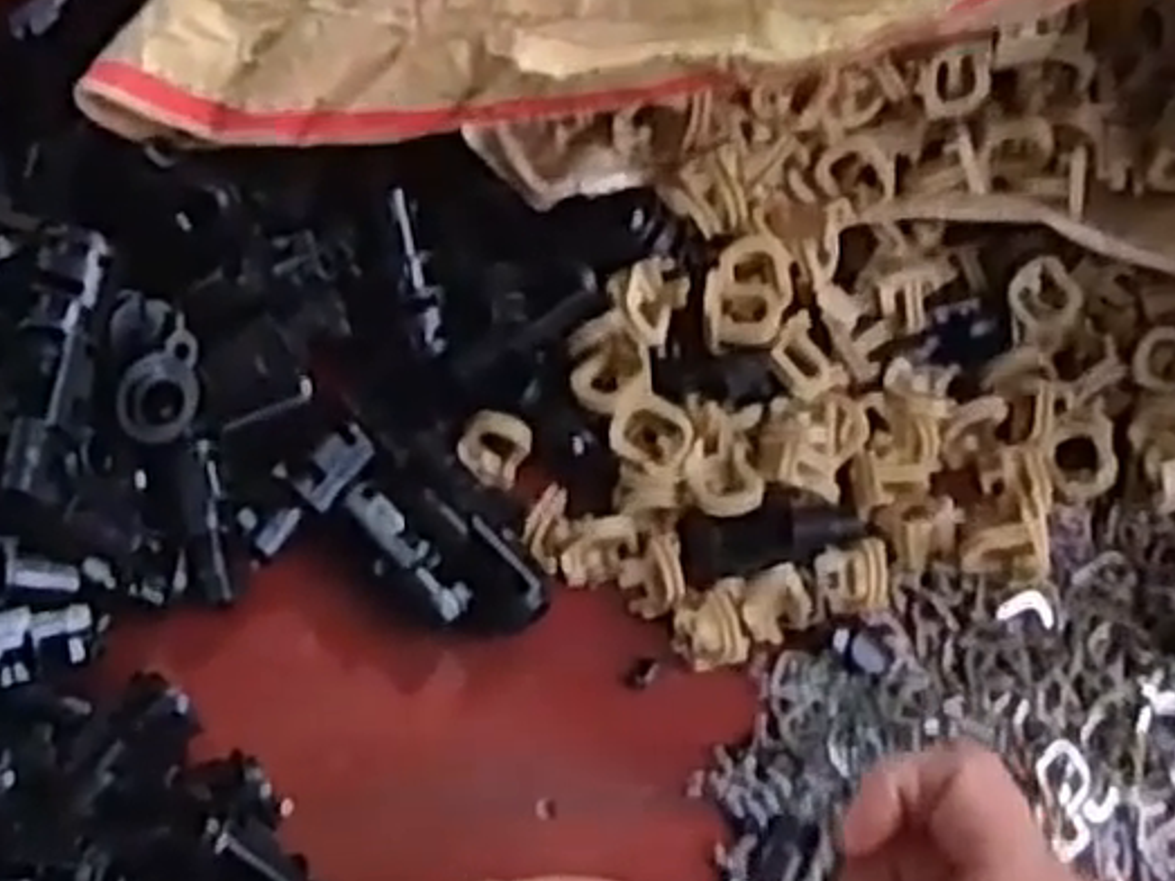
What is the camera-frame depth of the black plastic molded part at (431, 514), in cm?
47.5
